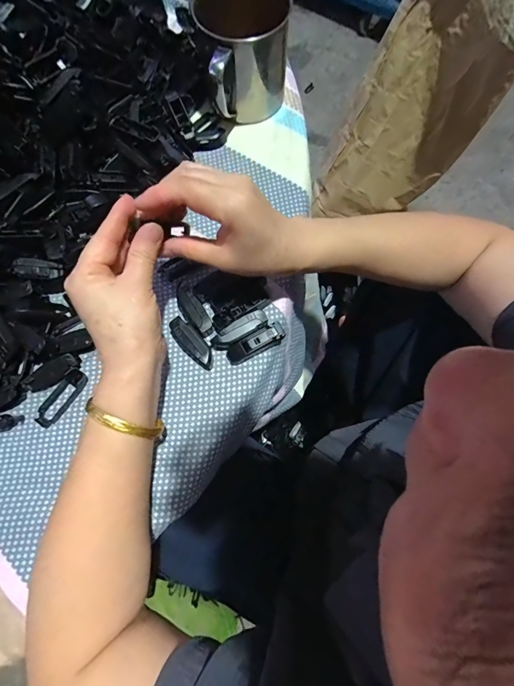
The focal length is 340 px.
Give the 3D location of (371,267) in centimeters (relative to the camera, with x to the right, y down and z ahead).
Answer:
(10.5, -6.9, 31.0)

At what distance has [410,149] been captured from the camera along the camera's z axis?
936mm

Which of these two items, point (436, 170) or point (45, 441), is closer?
point (45, 441)

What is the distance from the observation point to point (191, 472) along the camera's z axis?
0.951ft

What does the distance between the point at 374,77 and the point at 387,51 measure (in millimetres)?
55

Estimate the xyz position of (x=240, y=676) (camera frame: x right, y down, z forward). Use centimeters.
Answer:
(-0.9, 18.5, 18.8)

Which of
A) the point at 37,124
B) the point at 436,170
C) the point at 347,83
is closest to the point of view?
the point at 37,124

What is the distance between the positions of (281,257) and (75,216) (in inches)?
8.04

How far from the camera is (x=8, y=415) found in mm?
306

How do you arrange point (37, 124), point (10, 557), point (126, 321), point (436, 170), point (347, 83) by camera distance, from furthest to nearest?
point (347, 83), point (436, 170), point (37, 124), point (10, 557), point (126, 321)

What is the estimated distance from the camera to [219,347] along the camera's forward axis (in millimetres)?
318

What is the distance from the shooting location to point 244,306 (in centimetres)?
31.9

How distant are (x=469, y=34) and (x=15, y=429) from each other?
1011 mm

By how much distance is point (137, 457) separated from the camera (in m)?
0.244

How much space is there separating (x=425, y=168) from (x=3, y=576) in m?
1.160

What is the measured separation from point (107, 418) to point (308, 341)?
50.0 centimetres

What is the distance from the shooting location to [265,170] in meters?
0.372

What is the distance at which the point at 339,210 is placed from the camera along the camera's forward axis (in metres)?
1.140

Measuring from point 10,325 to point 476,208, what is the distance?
153.5cm

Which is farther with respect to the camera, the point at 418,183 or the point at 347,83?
the point at 347,83

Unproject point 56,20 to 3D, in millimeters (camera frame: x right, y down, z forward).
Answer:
(-193, -311, 327)

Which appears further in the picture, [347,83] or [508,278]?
[347,83]

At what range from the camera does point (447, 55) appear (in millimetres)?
750
